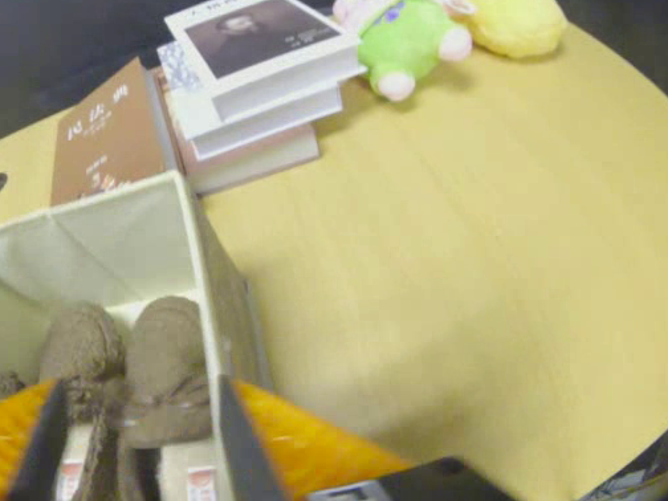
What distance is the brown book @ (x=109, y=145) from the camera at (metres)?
about 0.421 m
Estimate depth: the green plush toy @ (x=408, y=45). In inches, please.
about 17.3 in
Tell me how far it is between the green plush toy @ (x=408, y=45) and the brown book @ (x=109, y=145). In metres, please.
about 0.367 m
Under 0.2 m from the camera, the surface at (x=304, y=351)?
nope
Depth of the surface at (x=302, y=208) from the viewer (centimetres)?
about 43.6 cm
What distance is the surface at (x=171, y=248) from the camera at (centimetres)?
about 29.3 cm
